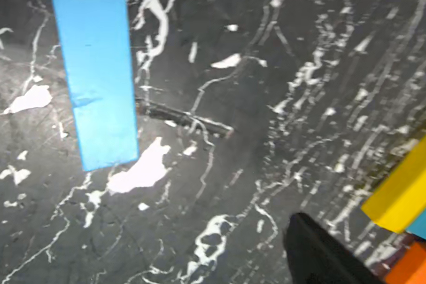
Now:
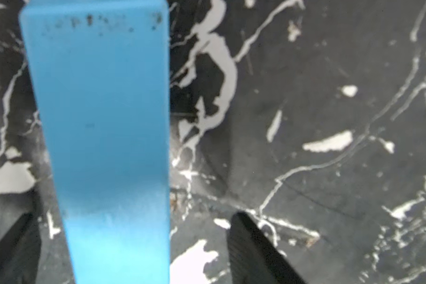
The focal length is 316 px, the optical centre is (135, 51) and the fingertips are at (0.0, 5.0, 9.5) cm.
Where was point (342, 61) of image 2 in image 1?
[225, 9]
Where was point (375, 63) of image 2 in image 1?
[243, 10]
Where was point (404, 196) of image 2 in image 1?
[279, 97]
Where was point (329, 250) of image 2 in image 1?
[240, 140]
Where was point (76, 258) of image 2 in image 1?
[82, 137]
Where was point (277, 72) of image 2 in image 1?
[189, 18]
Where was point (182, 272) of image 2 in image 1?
[148, 162]
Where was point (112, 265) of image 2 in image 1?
[106, 134]
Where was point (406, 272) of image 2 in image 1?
[293, 155]
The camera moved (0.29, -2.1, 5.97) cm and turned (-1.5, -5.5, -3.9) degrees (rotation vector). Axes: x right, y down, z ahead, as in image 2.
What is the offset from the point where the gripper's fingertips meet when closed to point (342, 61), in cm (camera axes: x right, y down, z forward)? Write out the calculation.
Match in image 1: (225, 9)
Lens distortion: small
With the camera's turn undone = (225, 9) rotated by (1.5, 5.5, 3.9) degrees = (262, 7)
Parallax in x = 262 - 342 = -80 px
Pixels from centre = 262 - 135 = 127 px
Depth = (focal length * move right - pixels from centre * move ahead) / parallax = (316 * 0.29 - 127 * 5.97) / (-80) = (91.64 - 758.19) / (-80) = -666.55 / (-80) = 8.3 cm
Right of the camera = (x - centre x) * depth / focal length = (342 - 135) * 8.3 / 316 = 5.4 cm
Down from the camera = (y - centre y) * depth / focal length = (61 - 51) * 8.3 / 316 = 0.3 cm
From the fingertips = (right, down, depth) - fingertips = (5.4, 0.3, 8.3) - (0.0, 5.0, 9.5) = (5.4, -4.7, -1.2) cm
Is that point where the fingertips would close? no
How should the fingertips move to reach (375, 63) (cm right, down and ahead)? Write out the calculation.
Match in image 1: (243, 10)
Lens distortion: small
With the camera's turn undone = (243, 10) rotated by (1.5, 5.5, 3.9) degrees = (282, 9)
Parallax in x = 282 - 375 = -93 px
Pixels from centre = 282 - 135 = 147 px
Depth = (focal length * move right - pixels from centre * move ahead) / parallax = (316 * 0.29 - 147 * 5.97) / (-93) = (91.64 - 877.59) / (-93) = -785.95 / (-93) = 8.5 cm
Right of the camera = (x - centre x) * depth / focal length = (375 - 135) * 8.5 / 316 = 6.5 cm
Down from the camera = (y - centre y) * depth / focal length = (63 - 51) * 8.5 / 316 = 0.3 cm
From the fingertips = (right, down, depth) - fingertips = (6.5, 0.3, 8.5) - (0.0, 5.0, 9.5) = (6.5, -4.7, -1.0) cm
Is that point where the fingertips would close? no
